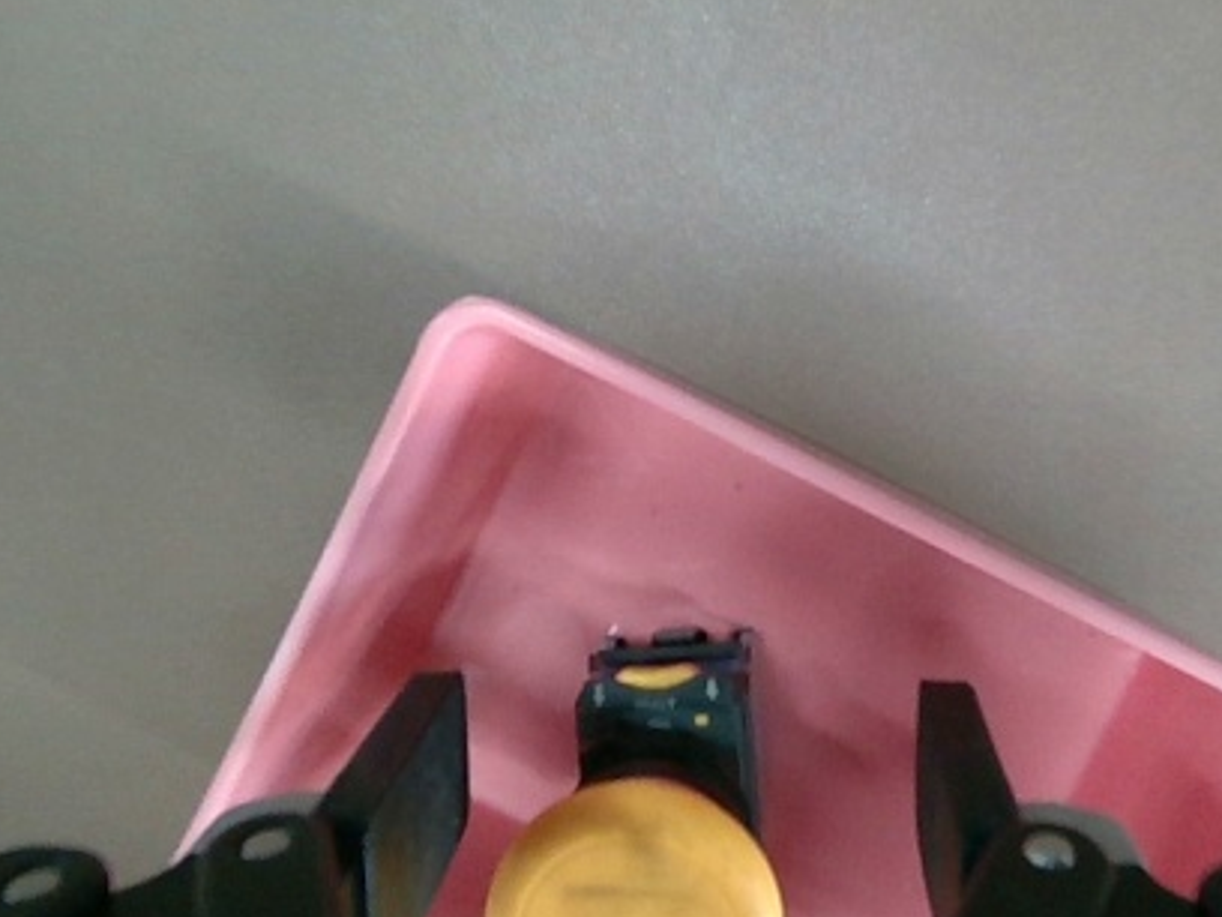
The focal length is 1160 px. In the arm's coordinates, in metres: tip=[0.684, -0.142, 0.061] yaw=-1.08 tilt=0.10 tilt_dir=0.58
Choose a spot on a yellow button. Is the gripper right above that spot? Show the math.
Yellow button: at (633, 912)
Spot straight below the gripper: (707, 682)
Offset right in the picture ≈ -0.007 m
Offset up in the picture ≈ -0.015 m
Picture right, in the arm's axes = (cos(yaw), sin(yaw)) = (cos(-1.08), sin(-1.08)) = (0.471, -0.882)
Picture up, in the arm's axes = (-sin(yaw), cos(yaw)) = (0.882, 0.471)
Move = offset right × picture right + offset up × picture up = -0.007 × (0.471, -0.882) + (-0.015) × (0.882, 0.471) = (-0.017, -0.001) m
New position = tip + move = (0.684, -0.142) + (-0.017, -0.001) = (0.667, -0.143) m
Length of the move = √((-0.017)² + (-0.001)²) = 0.017 m
Lined up (within 0.02 m)? 0.017 < 0.02, so yes
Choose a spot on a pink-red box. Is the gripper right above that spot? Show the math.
Pink-red box: at (858, 495)
Spot straight below the gripper: (707, 682)
Offset right in the picture ≈ 0.025 m
Offset up in the picture ≈ 0.031 m
Picture right, in the arm's axes = (cos(yaw), sin(yaw)) = (cos(-1.08), sin(-1.08)) = (0.471, -0.882)
Picture up, in the arm's axes = (-sin(yaw), cos(yaw)) = (0.882, 0.471)
Move = offset right × picture right + offset up × picture up = 0.025 × (0.471, -0.882) + 0.031 × (0.882, 0.471) = (0.039, -0.007) m
New position = tip + move = (0.684, -0.142) + (0.039, -0.007) = (0.723, -0.149) m
Length of the move = √(0.039² + (-0.007)²) = 0.040 m
Lined up (within 0.02 m)? 0.040 ≥ 0.02, so no
